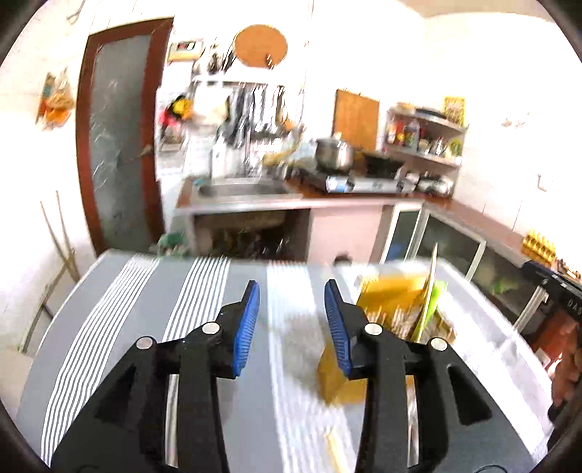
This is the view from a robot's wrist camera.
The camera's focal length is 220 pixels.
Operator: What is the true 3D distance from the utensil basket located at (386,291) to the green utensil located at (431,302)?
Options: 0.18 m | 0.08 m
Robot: 0.08 m
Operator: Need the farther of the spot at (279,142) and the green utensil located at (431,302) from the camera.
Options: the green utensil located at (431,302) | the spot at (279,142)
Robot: the spot at (279,142)
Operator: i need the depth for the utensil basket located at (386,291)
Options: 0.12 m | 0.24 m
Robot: 0.24 m
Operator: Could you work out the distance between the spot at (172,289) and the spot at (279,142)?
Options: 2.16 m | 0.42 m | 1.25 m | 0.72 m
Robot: 1.25 m
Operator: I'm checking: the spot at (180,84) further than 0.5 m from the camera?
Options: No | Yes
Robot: Yes
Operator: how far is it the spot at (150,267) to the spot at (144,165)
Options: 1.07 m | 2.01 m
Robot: 1.07 m
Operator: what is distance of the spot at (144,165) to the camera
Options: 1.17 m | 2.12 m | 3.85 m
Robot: 1.17 m
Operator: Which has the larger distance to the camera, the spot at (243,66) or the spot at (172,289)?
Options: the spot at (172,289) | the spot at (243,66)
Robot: the spot at (243,66)
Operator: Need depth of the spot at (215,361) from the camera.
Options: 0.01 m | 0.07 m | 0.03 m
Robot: 0.07 m
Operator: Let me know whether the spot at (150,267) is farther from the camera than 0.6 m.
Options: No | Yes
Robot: No
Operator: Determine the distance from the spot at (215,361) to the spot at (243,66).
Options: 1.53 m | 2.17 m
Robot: 1.53 m
